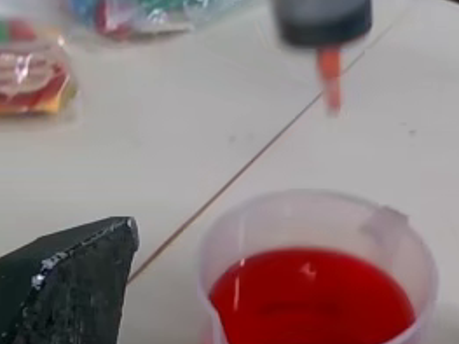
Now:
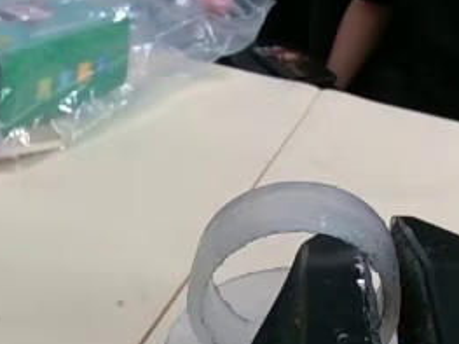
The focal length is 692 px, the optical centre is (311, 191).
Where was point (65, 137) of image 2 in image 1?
[195, 20]
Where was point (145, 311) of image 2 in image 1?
[251, 145]
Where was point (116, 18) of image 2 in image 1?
out of view
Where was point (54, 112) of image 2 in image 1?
out of view
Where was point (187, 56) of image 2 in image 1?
out of view
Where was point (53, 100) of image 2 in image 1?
out of view
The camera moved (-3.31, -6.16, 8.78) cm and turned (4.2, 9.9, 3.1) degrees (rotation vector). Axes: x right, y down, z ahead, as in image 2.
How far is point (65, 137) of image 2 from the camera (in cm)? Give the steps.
In image 1: (195, 20)
Lens distortion: small
With the camera's turn undone = (195, 20) rotated by (-4.2, -9.9, -3.1) degrees = (62, 76)
Parallax in y = 76 - 137 = -61 px
Pixels from centre = 76 - 191 = -115 px
Depth = (focal length * move down - pixels from centre * move ahead) / parallax = (692 * (-6.16) - (-115) * 8.78) / (-61) = (-4262.72 - (-1009.7)) / (-61) = -3253.02 / (-61) = 53.3 cm
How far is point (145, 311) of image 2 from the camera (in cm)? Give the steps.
In image 1: (251, 145)
Lens distortion: small
With the camera's turn undone = (251, 145) rotated by (-4.2, -9.9, -3.1) degrees = (127, 202)
Parallax in y = 202 - 311 = -109 px
Pixels from centre = 202 - 191 = 11 px
Depth = (focal length * move down - pixels from centre * move ahead) / parallax = (692 * (-6.16) - 11 * 8.78) / (-109) = (-4262.72 - 96.58) / (-109) = -4359.3 / (-109) = 40.0 cm
